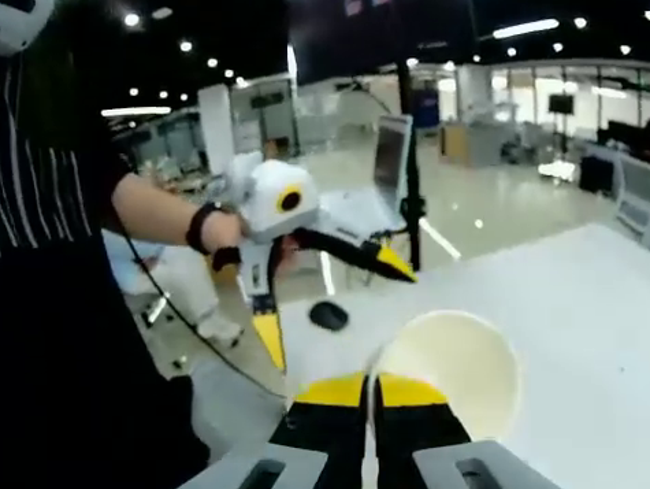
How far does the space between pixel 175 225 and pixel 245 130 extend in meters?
5.63

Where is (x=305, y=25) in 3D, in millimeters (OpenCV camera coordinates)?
(-77, -596, 631)

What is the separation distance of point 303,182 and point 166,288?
1.41 m

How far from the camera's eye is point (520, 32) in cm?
273.4

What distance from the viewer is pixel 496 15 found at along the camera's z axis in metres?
2.73

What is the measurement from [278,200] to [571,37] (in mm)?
5650

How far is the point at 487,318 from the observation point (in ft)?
1.71

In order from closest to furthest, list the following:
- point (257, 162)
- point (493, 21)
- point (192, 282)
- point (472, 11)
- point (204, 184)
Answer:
1. point (257, 162)
2. point (472, 11)
3. point (192, 282)
4. point (204, 184)
5. point (493, 21)

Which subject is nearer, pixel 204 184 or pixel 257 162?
pixel 257 162

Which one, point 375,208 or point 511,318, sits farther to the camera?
point 375,208

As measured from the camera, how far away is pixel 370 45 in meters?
0.51

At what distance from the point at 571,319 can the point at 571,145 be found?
460.9cm

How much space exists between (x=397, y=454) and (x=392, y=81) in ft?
19.95

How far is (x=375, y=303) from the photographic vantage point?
643 mm

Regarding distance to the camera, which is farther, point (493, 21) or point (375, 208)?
point (493, 21)

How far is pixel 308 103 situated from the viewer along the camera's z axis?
17.337 feet

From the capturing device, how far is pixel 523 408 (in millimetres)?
318

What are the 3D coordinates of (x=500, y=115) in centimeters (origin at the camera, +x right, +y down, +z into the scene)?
(310.6, -239.8, 422.3)

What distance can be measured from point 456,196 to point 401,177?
3362mm

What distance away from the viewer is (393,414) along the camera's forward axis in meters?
0.08

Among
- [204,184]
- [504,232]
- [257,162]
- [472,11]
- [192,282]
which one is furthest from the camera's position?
[504,232]

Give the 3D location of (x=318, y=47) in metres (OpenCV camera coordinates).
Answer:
(-0.037, -0.513, 0.635)

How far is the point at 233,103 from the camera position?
199.34 inches
